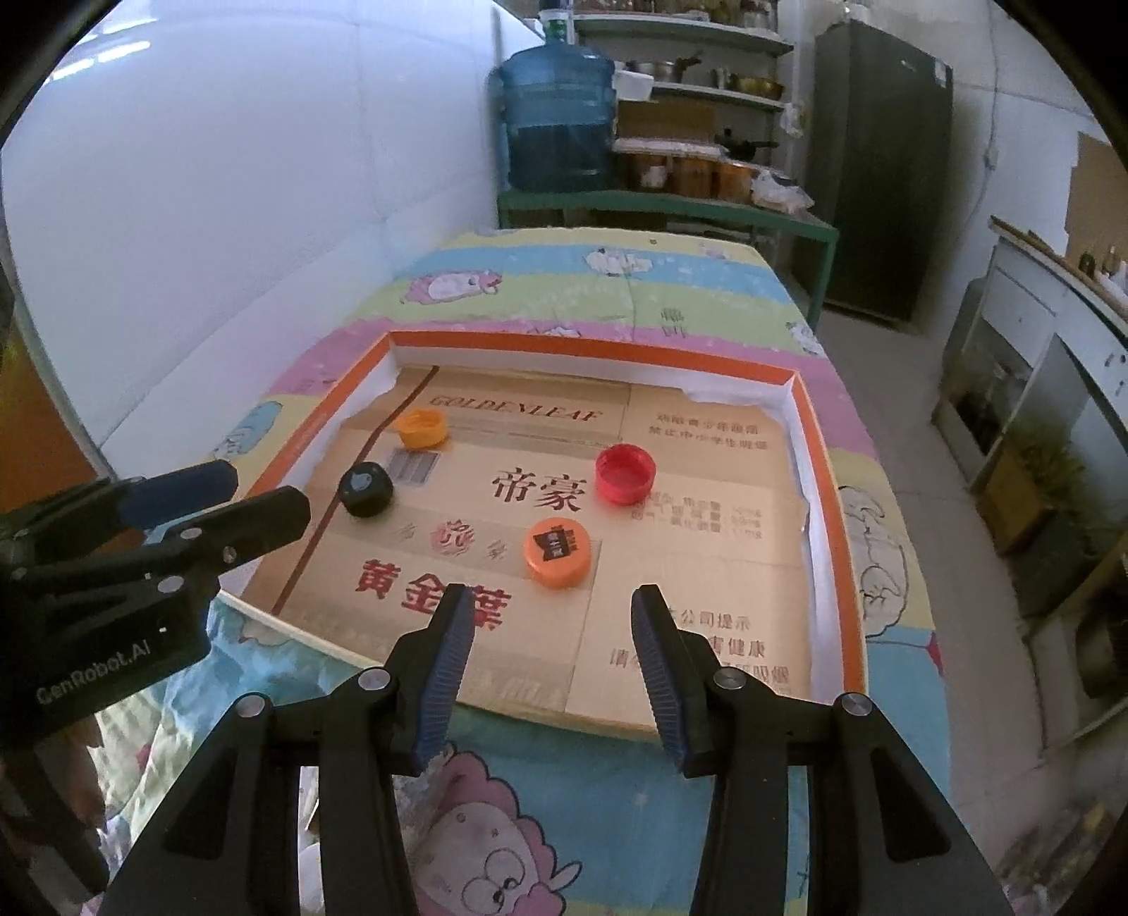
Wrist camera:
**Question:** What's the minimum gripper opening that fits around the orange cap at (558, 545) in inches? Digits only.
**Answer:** 1.1

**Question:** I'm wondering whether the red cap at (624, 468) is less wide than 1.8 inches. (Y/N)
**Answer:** Y.

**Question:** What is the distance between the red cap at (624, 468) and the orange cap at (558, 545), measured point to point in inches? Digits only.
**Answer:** 2.3

